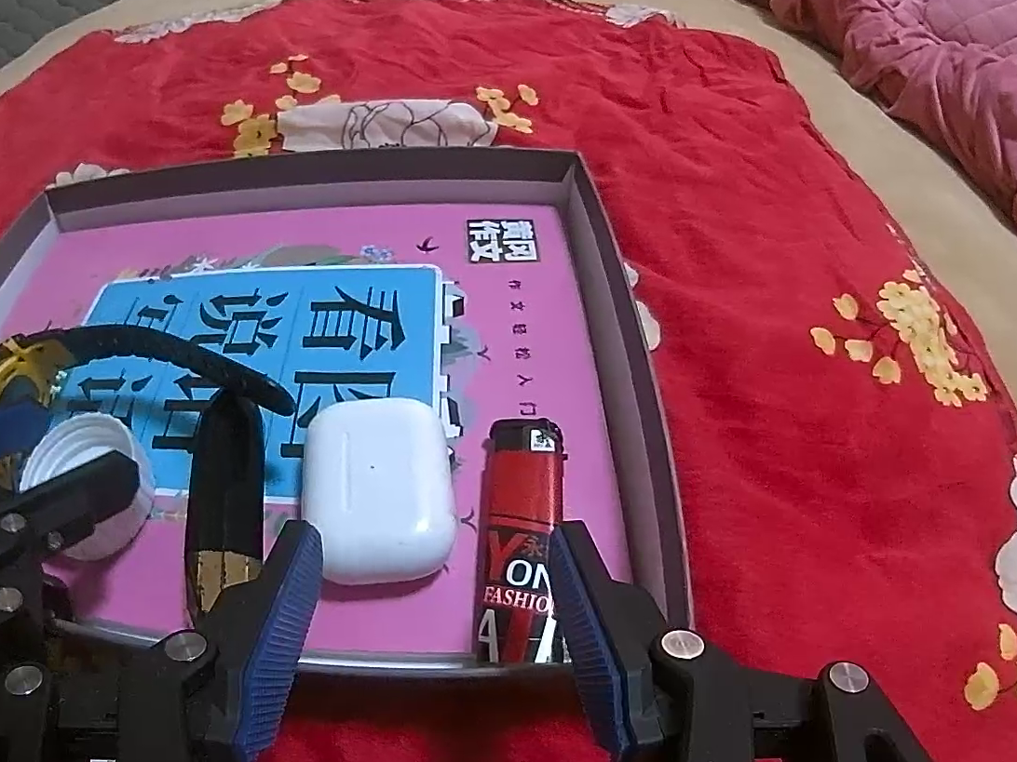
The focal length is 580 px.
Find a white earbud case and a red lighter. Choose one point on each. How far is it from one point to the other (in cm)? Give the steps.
White earbud case: at (381, 493), depth ≈ 15.5 cm
Red lighter: at (521, 540), depth ≈ 15.5 cm
Difference across the image ≈ 4.1 cm
Depth difference = 15.5 - 15.5 = 0.0 cm
Distance = sqrt(difference across the image^2 + depth difference^2) = sqrt(4.1^2 + 0.0^2) = 4.1 cm
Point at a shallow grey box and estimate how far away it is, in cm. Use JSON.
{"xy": [311, 167], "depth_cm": 26.3}
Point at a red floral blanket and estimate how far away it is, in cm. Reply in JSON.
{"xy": [777, 214], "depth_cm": 28.6}
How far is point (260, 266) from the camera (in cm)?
24.8
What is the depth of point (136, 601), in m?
0.15
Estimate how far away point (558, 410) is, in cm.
19.4
